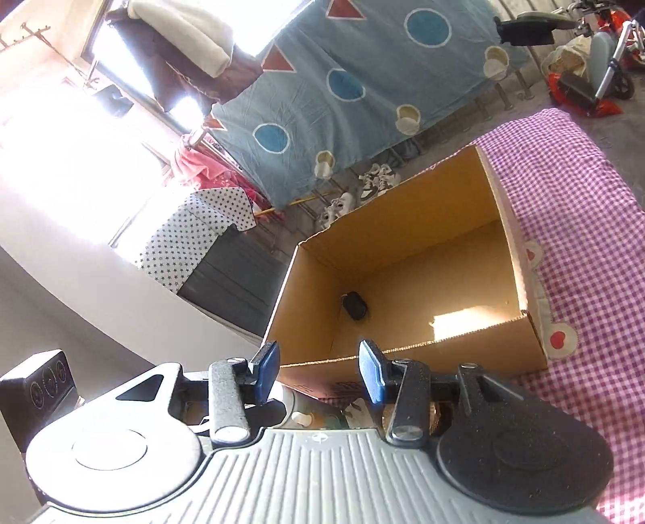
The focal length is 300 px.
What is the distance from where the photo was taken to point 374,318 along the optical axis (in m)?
0.418

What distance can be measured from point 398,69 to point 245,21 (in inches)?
35.12

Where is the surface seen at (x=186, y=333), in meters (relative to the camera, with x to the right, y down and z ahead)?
(-0.492, 0.215, 1.017)

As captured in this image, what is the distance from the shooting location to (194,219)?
4.076 ft

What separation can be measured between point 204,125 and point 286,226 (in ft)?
2.944

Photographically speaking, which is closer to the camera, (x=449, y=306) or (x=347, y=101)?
(x=449, y=306)

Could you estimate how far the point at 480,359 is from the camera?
0.203 meters

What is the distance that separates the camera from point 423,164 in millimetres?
1446

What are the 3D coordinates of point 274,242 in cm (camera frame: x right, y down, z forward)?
(-31.6, -22.8, 205.3)

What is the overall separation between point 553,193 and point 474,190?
0.117 meters

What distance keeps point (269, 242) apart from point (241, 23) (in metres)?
1.457

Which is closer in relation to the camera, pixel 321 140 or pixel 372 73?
pixel 372 73

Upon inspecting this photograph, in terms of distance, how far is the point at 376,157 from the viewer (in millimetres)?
1594

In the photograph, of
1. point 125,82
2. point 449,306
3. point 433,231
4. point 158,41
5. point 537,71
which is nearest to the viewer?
point 449,306

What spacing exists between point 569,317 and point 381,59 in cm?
140.8

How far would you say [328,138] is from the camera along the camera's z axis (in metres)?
1.539

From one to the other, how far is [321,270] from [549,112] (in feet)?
1.624

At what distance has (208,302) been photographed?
47.84 inches

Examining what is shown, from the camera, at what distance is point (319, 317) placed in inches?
17.69

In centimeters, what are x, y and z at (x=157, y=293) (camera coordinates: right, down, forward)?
(-59.2, 6.4, 98.5)

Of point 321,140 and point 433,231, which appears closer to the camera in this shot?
point 433,231

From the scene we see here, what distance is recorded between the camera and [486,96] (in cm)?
117.4

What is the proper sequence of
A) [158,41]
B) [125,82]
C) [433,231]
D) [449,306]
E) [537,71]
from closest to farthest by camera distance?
[449,306] < [433,231] < [158,41] < [537,71] < [125,82]
